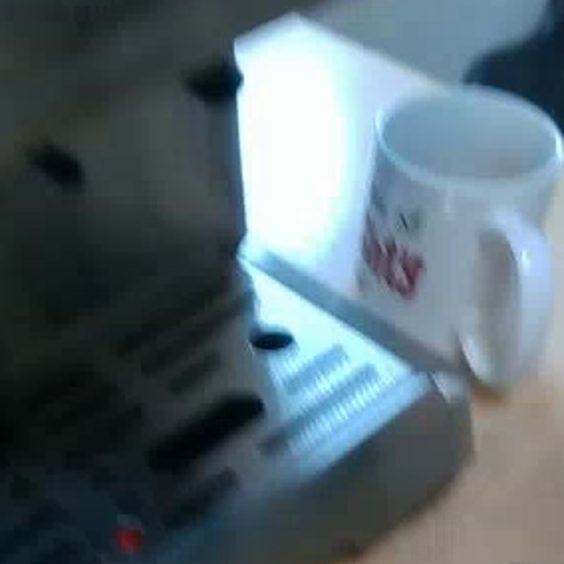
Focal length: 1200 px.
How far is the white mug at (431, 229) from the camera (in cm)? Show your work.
Actual size ≈ 8.4 cm
Endpoints: (366, 222), (549, 244)
Size in the image = √((549 - 366)² + (244 - 222)²) = 184 px
Depth = focal length · actual size / size in the image = 1200 · 8.4 / 184 = 54.8 cm
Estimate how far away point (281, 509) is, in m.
0.42
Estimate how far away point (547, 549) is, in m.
0.48
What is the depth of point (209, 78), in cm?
37.1
